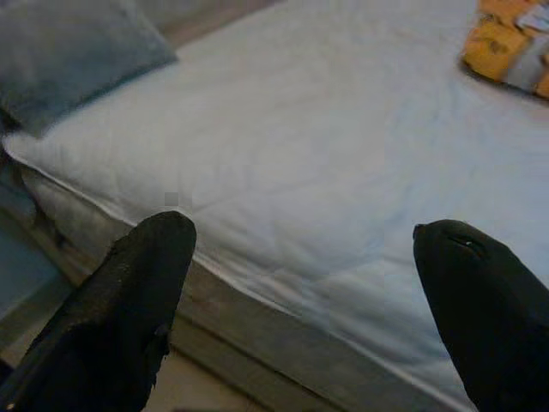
Depth estimate for pixel (405,340), please. Tell me briefly.
=> Approximately 13.6 in.
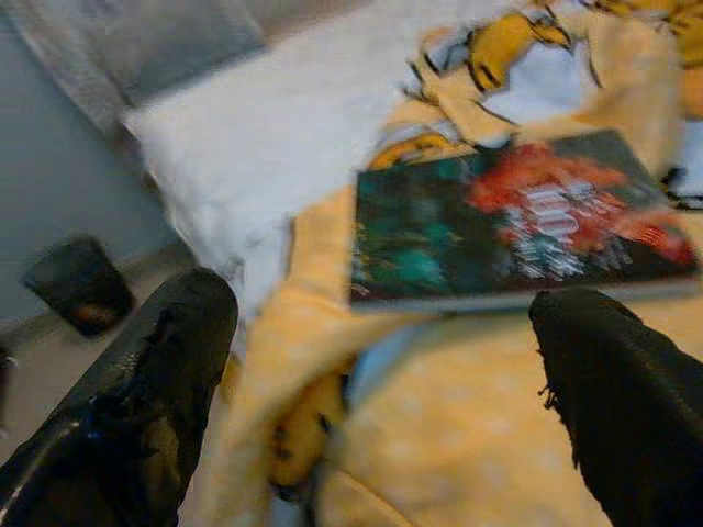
Depth estimate for pixel (601,55), please. Tell me briefly.
=> Approximately 14.5 in.
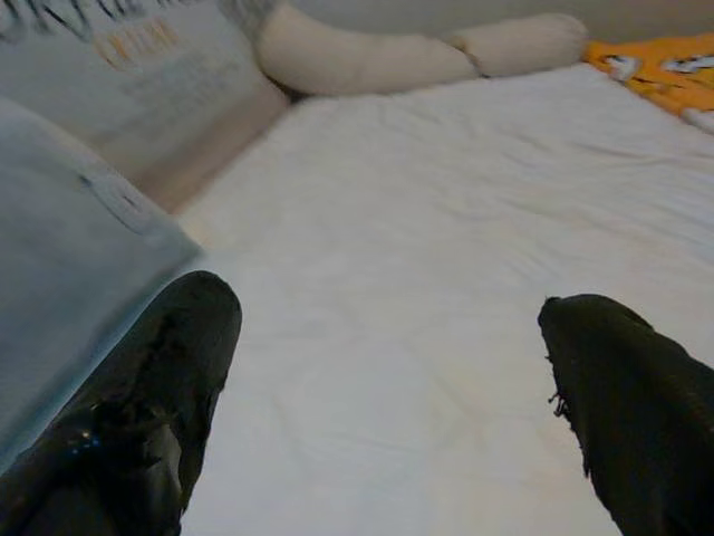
Depth estimate for pixel (214,29), please. Tell me briefly.
=> Approximately 33.3 in.
